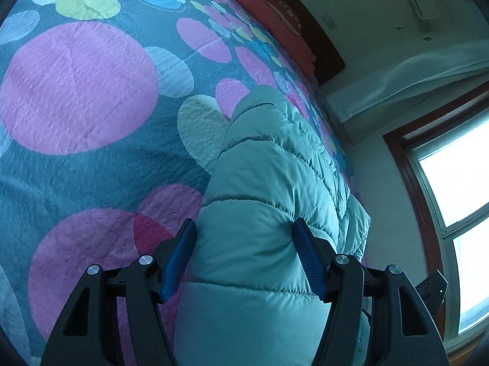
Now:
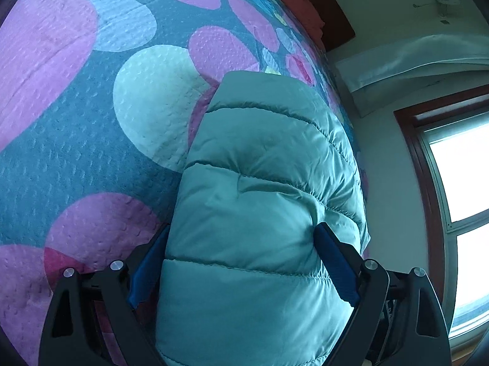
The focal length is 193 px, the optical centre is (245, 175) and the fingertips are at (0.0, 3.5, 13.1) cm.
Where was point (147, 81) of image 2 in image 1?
[195, 121]
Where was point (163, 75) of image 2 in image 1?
[204, 117]
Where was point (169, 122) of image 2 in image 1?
[211, 149]
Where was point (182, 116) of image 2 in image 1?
[217, 145]
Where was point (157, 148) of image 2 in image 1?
[206, 163]
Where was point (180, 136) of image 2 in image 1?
[217, 157]
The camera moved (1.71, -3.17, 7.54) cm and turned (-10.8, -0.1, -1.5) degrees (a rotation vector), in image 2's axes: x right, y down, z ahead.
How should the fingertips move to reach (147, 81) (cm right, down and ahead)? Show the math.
Match in image 1: (195, 121)
Lens distortion: too large to triangulate
Estimated depth ≈ 11.3 cm
Right of the camera ≈ -7.0 cm
Down from the camera ≈ -6.7 cm
From the fingertips = (right, down, depth) − fingertips = (-7.0, -6.7, 11.3) − (0.0, 3.5, 13.1) = (-7.0, -10.2, -1.8) cm
If I closed now, would that point be between the fingertips? no
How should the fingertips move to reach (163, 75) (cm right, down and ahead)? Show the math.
Match in image 1: (204, 117)
Lens distortion: too large to triangulate
Estimated depth ≈ 12.5 cm
Right of the camera ≈ -6.3 cm
Down from the camera ≈ -7.7 cm
From the fingertips = (right, down, depth) − fingertips = (-6.3, -7.7, 12.5) − (0.0, 3.5, 13.1) = (-6.3, -11.2, -0.6) cm
If I closed now, would that point be between the fingertips? no
